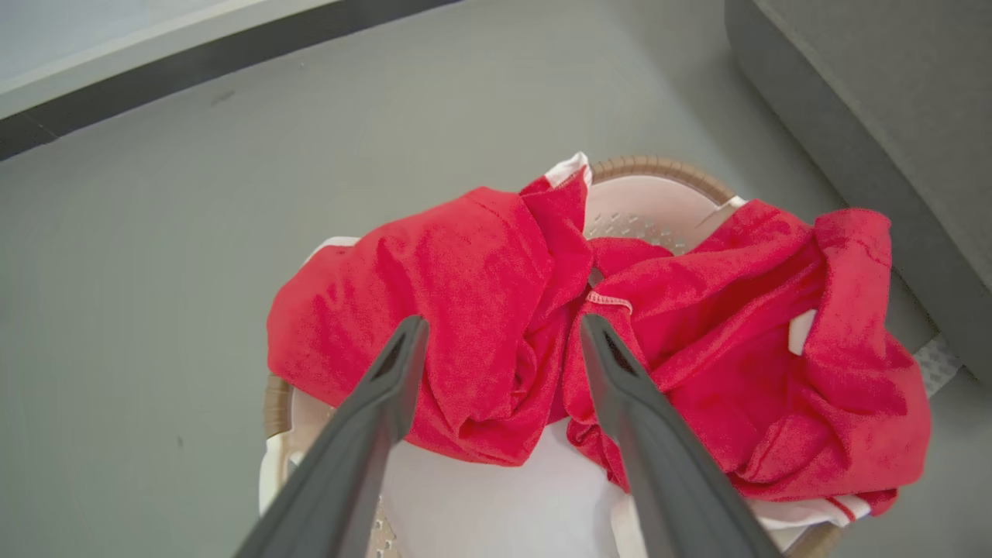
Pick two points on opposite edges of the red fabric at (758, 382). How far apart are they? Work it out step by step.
Actual span: about 14.8 cm
Opposite edges: (724, 224), (784, 499)
Span in pixels = sqrt((784 - 724)^2 + (499 - 224)^2) = 281 px
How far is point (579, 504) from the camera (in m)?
0.251
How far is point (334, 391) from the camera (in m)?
0.189
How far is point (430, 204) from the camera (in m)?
0.393
